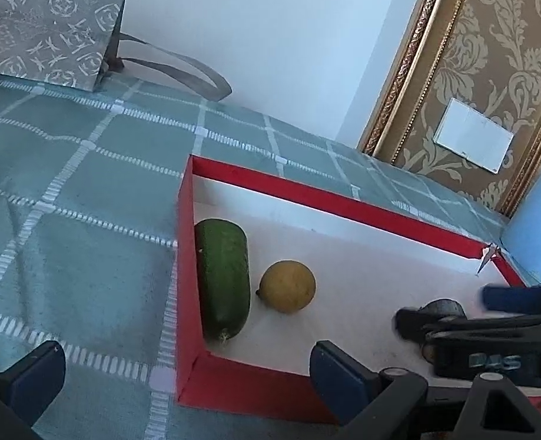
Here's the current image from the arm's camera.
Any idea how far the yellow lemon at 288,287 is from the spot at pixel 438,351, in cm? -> About 9.0 cm, straight-line.
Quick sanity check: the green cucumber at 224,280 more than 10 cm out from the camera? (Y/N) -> Y
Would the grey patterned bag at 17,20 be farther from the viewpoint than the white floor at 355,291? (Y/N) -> Y
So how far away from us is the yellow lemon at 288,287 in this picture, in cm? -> Around 24.0 cm.
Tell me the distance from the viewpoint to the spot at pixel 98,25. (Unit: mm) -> Around 414 mm.
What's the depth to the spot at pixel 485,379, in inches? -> Roughly 3.7 in from the viewpoint.
